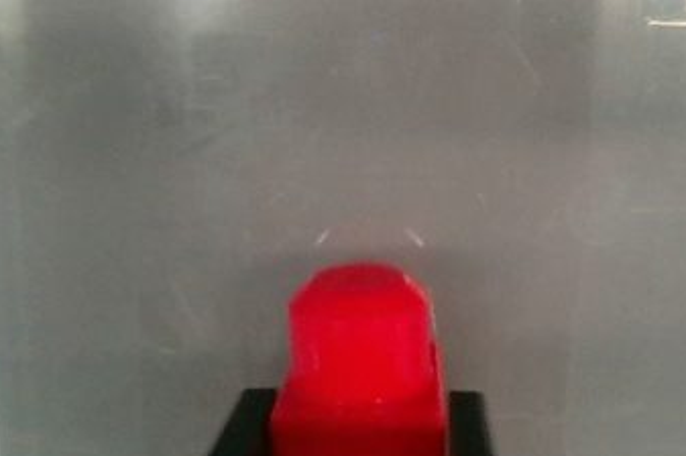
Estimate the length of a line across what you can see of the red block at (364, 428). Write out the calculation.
Real size ≈ 3.2 cm
Opposite edges: (269, 430), (446, 428)
Size in the image = √((446 - 269)² + (430 - 428)²) = 177 px
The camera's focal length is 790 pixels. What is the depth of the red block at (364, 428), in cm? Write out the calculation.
Distance from the camera = focal length · real size / size in the image = 790 · 3.2 / 177 = 14.3 cm
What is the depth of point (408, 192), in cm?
16.6
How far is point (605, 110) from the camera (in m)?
0.162
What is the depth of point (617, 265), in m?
0.169
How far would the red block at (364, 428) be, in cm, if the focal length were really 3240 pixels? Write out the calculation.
Distance from the camera = focal length · real size / size in the image = 3240 · 3.2 / 177 = 58.6 cm
